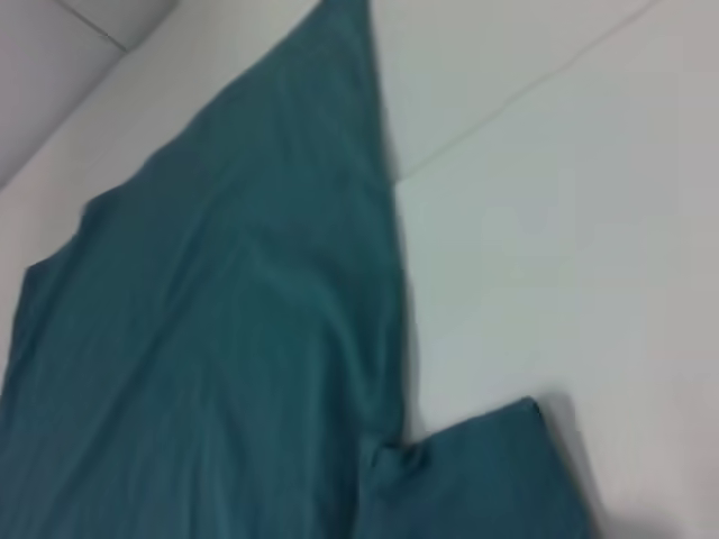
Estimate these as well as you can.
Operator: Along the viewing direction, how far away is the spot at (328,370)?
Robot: about 35.6 centimeters
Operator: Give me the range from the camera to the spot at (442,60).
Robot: about 42.0 centimeters
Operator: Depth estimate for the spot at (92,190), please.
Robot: about 80.0 centimeters
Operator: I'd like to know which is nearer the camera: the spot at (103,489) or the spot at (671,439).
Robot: the spot at (671,439)
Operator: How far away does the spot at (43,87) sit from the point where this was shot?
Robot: about 100.0 centimeters
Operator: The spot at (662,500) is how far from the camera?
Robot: about 22.0 centimeters
